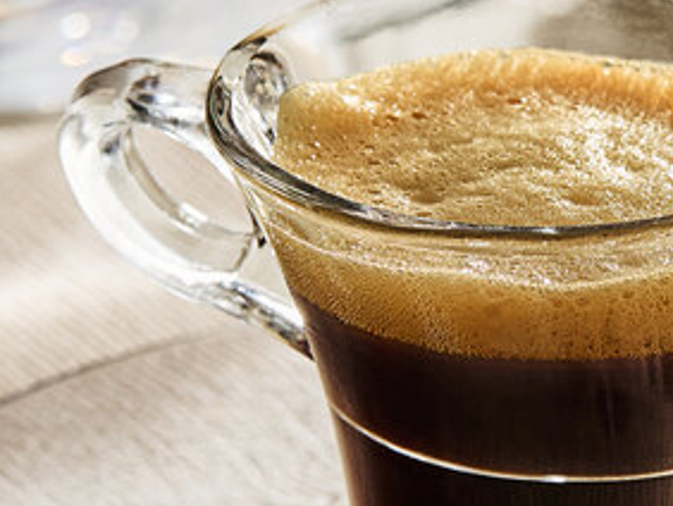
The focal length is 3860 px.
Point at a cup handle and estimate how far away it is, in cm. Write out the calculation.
Pixel: (151, 204)
Edge pixels: (91, 75), (306, 354)
Span in pixels = √((306 - 91)² + (354 - 75)²) = 352 px
Real span ≈ 3.5 cm
Depth = focal length · real span / span in pixels = 3860 · 3.5 / 352 = 38.4 cm
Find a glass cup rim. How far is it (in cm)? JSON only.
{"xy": [535, 232], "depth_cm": 33.3}
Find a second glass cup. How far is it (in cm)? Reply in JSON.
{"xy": [542, 380], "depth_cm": 34.6}
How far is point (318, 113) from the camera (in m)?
0.370
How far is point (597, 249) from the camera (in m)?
0.336
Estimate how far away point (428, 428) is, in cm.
35.5
